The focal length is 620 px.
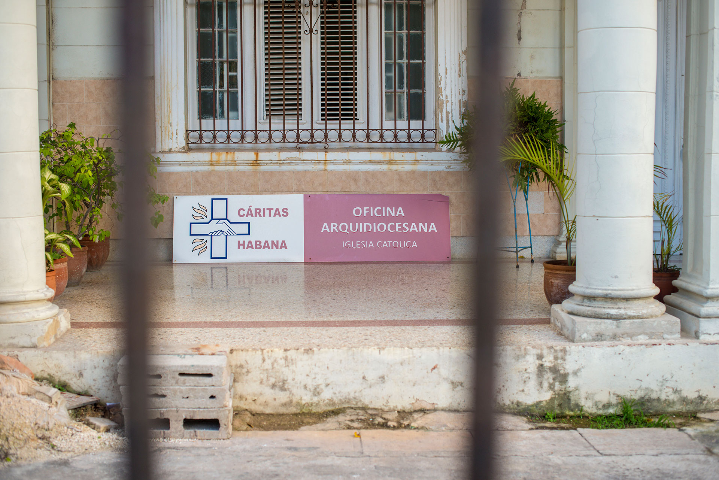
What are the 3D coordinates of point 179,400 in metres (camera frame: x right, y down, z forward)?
(-0.94, 0.84, 3.21)

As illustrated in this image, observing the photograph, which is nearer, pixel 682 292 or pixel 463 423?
pixel 463 423

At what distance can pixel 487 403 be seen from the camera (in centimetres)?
99

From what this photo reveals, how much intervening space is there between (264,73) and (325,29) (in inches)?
34.8

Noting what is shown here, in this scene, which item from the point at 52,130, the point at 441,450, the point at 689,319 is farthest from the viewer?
the point at 52,130

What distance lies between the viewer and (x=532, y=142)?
5988 mm

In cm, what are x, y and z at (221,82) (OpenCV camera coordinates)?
(-161, -184, 720)

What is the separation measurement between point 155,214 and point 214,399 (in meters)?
3.75

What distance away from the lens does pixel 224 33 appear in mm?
7137

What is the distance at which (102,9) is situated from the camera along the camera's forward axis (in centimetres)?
648

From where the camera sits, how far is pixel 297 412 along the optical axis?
3.48 meters

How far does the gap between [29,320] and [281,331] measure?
4.74 feet

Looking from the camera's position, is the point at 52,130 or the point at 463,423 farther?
the point at 52,130

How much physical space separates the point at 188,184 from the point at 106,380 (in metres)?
3.73

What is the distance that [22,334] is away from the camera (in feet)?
11.6

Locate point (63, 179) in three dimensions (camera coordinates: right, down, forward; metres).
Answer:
(-2.69, -0.55, 5.60)

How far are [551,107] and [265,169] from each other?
327 centimetres

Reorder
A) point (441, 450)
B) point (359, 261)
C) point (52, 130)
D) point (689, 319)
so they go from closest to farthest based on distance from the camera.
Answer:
point (441, 450) < point (689, 319) < point (52, 130) < point (359, 261)

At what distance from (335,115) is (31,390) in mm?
4895

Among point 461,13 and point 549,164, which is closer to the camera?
point 549,164

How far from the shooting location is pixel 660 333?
359 cm

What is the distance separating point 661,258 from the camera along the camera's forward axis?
4.30 m

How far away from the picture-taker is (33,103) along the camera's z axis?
145 inches
